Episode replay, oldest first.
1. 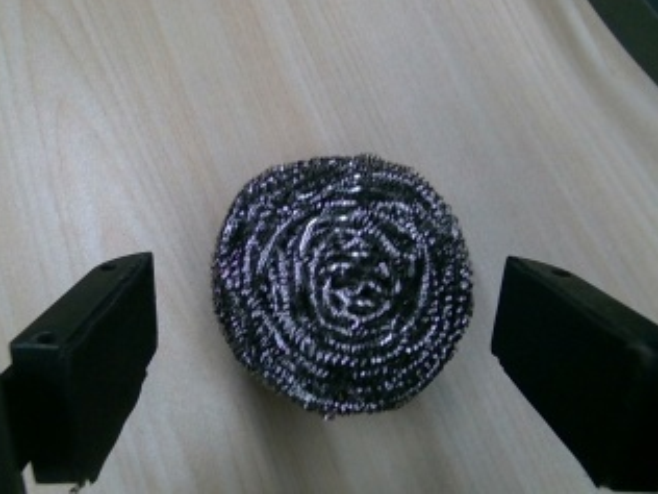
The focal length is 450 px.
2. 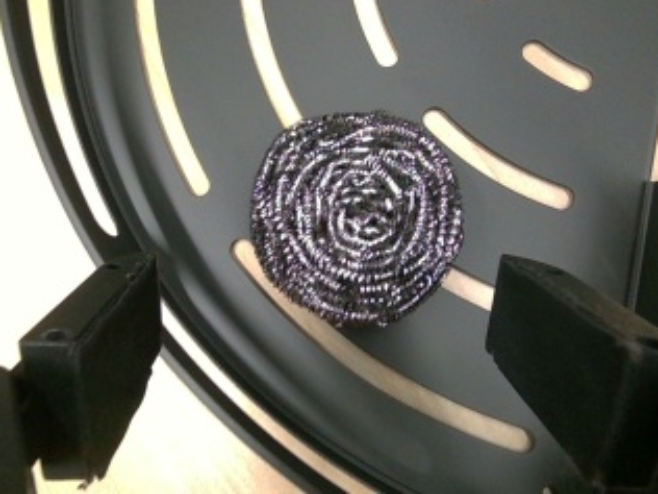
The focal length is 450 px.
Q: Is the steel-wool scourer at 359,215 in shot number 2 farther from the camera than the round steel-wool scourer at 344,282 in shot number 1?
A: Yes.
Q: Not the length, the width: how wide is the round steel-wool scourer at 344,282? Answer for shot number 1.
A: Approx. 6 cm.
